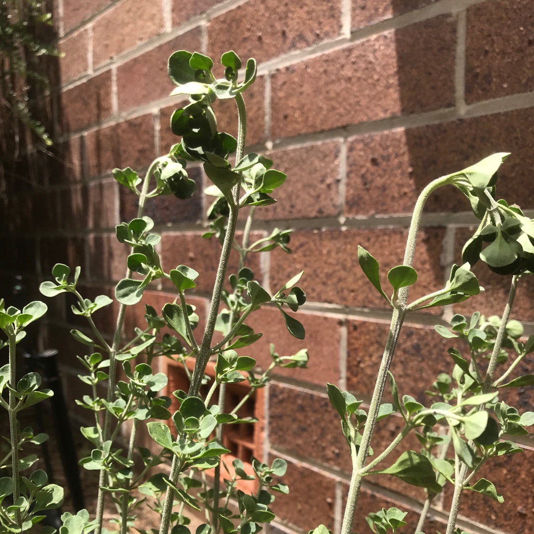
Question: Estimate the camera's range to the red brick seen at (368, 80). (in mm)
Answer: 639mm

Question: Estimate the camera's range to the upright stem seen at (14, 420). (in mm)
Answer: 422mm

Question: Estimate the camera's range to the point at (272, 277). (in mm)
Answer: 743mm

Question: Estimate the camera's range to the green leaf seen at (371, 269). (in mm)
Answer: 365mm

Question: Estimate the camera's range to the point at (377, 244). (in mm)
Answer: 641mm

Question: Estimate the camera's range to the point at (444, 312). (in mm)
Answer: 598mm

